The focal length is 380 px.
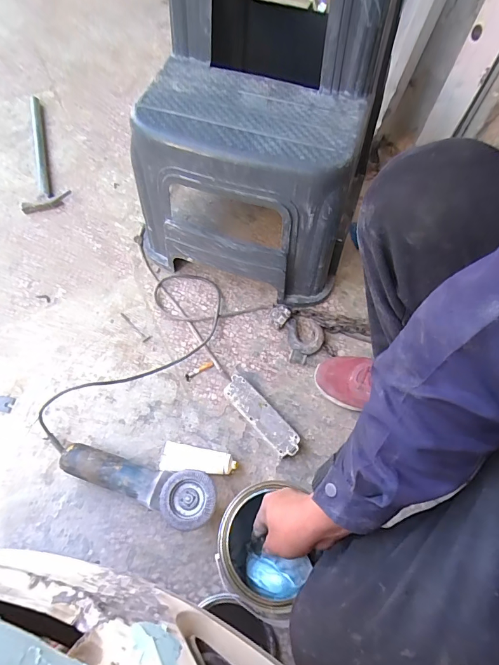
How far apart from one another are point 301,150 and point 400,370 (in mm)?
441

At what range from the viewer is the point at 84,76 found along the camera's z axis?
130.5 centimetres

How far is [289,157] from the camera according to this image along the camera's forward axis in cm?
61.7

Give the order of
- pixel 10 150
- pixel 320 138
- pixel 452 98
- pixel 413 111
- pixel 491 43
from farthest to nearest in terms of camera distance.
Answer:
pixel 10 150
pixel 413 111
pixel 452 98
pixel 491 43
pixel 320 138

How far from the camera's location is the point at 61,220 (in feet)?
3.233

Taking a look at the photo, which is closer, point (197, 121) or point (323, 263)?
point (197, 121)

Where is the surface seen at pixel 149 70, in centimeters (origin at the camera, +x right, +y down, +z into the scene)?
(-34.6, -90.6, 130.9)

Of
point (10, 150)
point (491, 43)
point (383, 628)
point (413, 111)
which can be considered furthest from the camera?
point (10, 150)

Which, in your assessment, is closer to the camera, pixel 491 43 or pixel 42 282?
pixel 491 43

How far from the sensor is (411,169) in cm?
33.6

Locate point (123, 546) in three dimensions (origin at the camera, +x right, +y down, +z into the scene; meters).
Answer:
(-0.217, 0.367, 0.651)

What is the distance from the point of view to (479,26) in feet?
2.324

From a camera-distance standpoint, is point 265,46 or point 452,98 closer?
point 452,98

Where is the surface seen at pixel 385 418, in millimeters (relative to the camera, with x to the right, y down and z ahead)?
(128, 81, 357)

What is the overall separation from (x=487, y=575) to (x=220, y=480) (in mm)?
448

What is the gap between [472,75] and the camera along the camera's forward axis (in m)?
0.767

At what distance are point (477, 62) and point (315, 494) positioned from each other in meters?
0.865

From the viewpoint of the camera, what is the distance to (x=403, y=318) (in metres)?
0.403

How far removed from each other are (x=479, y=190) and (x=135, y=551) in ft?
2.326

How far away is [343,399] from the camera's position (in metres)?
0.729

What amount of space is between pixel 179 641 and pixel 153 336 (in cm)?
61.2

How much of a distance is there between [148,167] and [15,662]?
0.704m

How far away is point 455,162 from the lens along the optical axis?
0.328m
